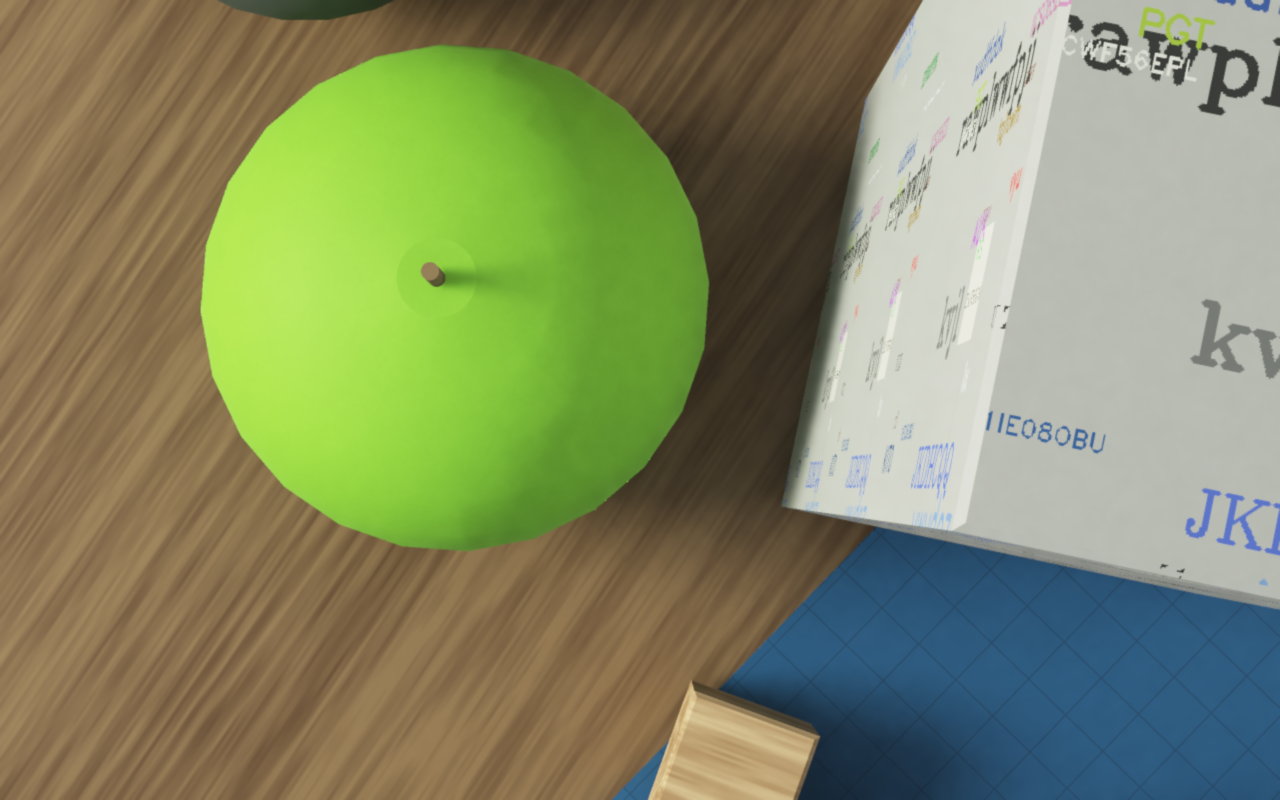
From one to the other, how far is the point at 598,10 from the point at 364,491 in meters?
0.106

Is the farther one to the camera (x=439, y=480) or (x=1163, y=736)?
(x=1163, y=736)

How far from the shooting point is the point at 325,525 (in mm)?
386

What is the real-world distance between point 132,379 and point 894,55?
142mm

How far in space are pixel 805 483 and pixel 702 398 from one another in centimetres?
5.3

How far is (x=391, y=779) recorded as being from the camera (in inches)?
15.15

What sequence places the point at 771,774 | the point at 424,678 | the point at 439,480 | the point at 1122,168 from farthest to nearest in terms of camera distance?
the point at 424,678 > the point at 771,774 > the point at 439,480 > the point at 1122,168

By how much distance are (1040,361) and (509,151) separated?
160 millimetres

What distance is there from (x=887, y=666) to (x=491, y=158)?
119mm

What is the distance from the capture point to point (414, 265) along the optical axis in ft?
1.037

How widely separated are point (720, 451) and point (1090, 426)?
0.216 m

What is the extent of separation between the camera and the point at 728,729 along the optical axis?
36.1 centimetres

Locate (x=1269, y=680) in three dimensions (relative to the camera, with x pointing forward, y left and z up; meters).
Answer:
(0.383, -0.106, -0.047)

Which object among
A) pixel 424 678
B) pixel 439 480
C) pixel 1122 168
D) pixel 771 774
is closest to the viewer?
pixel 1122 168

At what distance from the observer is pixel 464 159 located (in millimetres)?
319

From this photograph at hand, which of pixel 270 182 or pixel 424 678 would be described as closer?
pixel 270 182

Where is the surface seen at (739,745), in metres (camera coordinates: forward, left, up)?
(0.361, -0.016, -0.055)

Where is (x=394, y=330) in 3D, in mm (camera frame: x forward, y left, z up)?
(316, 34, 10)

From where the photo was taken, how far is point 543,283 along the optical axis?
12.51 inches

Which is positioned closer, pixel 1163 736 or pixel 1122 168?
pixel 1122 168

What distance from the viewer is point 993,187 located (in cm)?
19.1

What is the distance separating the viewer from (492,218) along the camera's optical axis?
317 millimetres

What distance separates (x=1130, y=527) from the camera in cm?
17.2
